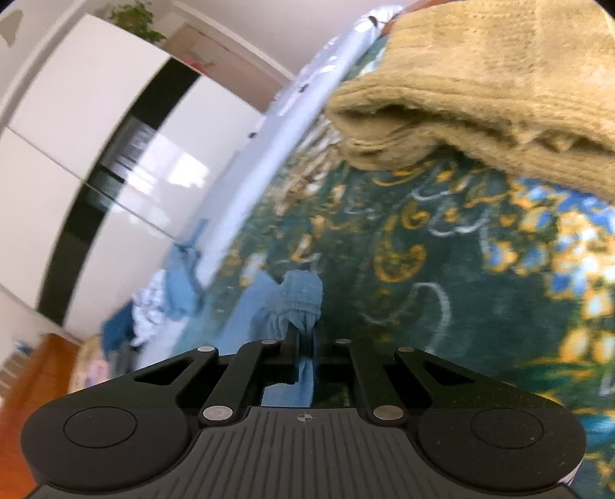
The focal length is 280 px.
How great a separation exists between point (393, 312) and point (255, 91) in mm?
3596

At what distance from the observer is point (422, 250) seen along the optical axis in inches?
7.05

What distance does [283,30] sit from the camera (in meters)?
2.151

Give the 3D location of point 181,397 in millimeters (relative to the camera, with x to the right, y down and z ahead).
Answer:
(-31, 34, 62)

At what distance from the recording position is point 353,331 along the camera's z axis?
0.195 metres

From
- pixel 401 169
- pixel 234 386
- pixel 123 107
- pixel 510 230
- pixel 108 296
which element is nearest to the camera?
pixel 234 386

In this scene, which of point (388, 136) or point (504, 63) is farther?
point (388, 136)

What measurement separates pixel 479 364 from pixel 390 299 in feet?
0.259

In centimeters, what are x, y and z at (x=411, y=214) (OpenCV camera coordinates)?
(8.1, -3.6, 20.4)

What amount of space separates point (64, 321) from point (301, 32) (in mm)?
3182

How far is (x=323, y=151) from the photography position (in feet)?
1.434

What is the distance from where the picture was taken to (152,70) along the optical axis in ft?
4.593

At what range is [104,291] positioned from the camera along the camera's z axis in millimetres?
1648

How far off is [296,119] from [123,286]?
1.728 metres

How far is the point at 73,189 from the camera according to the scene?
1.408m

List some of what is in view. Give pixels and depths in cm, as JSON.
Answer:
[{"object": "folded tan knit sweater", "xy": [480, 88], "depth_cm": 10.7}]

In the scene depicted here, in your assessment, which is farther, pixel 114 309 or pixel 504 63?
pixel 114 309

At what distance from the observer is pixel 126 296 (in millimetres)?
1720
